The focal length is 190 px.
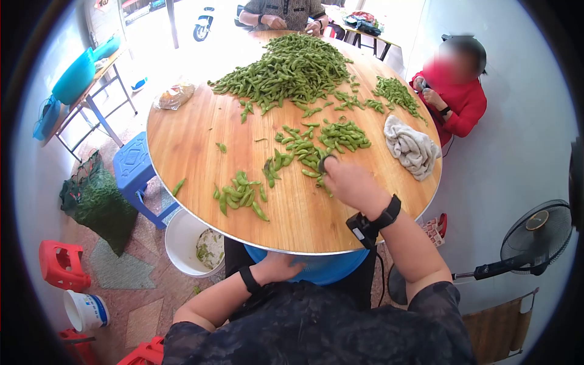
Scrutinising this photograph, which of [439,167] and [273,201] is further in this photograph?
[439,167]

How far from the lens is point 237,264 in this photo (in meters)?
0.53

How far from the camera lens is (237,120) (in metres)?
0.47

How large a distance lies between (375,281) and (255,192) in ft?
3.56

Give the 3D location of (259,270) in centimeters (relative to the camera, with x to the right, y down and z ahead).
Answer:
(-8.1, 17.7, 35.0)

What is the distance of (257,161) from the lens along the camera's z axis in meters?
0.42

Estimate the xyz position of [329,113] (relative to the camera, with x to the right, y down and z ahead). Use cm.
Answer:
(9.0, -21.5, 52.9)

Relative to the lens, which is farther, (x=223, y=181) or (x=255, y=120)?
(x=255, y=120)

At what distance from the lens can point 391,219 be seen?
281 millimetres

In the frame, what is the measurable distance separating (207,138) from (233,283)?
0.35 m

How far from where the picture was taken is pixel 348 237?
37.9cm

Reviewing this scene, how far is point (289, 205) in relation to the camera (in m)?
0.39

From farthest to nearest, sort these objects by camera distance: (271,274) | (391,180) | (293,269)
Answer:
(391,180), (293,269), (271,274)

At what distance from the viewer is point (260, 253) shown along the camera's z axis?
0.46 metres

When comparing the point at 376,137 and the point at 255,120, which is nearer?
the point at 255,120

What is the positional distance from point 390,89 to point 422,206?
0.50 m

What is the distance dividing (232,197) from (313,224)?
0.584 feet

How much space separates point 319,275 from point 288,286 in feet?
0.29

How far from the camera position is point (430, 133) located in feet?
1.99

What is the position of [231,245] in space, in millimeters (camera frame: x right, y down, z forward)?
(-228, 206, 578)

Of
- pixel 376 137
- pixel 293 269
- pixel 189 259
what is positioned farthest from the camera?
pixel 189 259

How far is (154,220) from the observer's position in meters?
0.91

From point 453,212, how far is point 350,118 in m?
1.19
